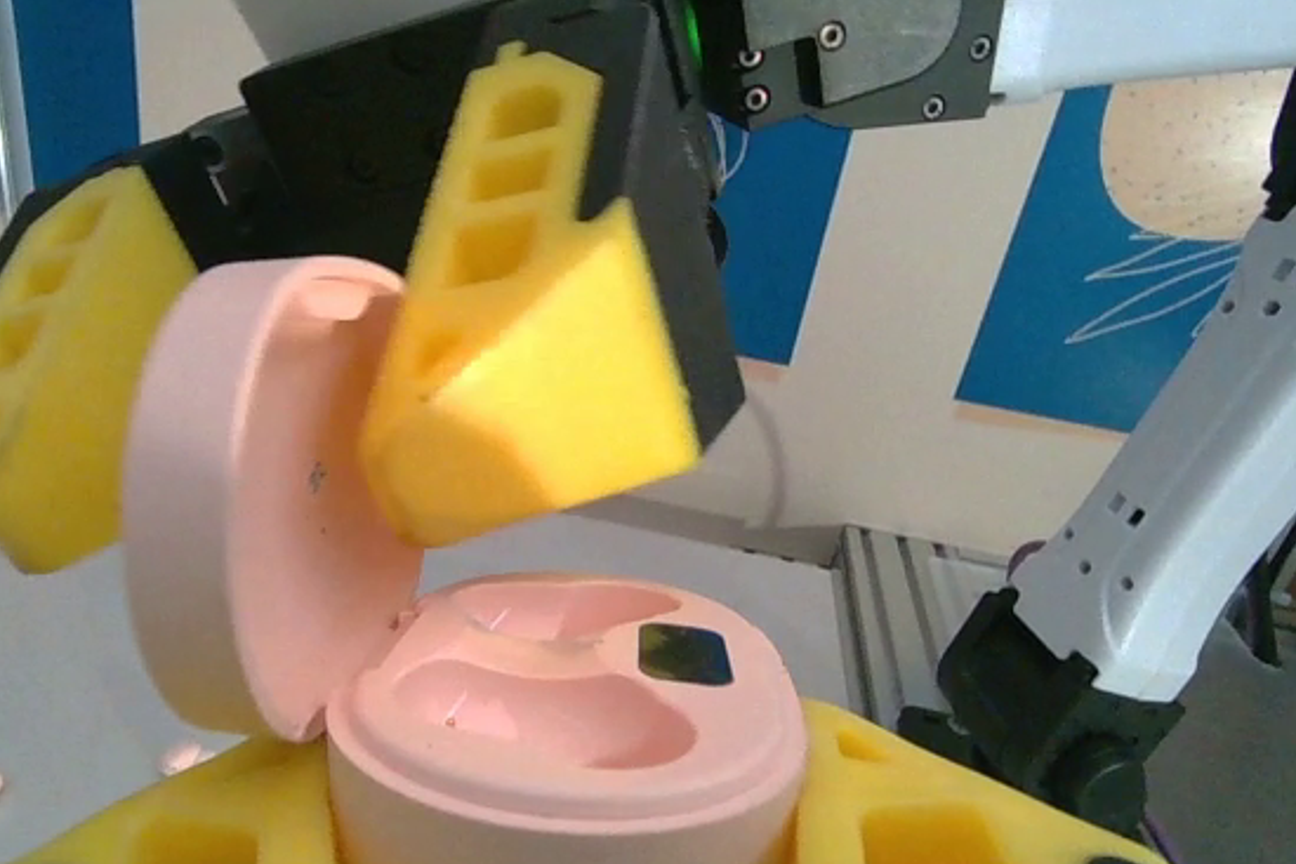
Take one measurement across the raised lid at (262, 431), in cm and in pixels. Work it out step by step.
True size ≈ 3.6 cm
Opposite edges: (249, 265), (287, 737)
Size in the image = √((287 − 249)² + (737 − 265)²) = 474 px
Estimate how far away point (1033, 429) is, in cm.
69.3
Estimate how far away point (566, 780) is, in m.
0.061
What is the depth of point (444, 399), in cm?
8.6
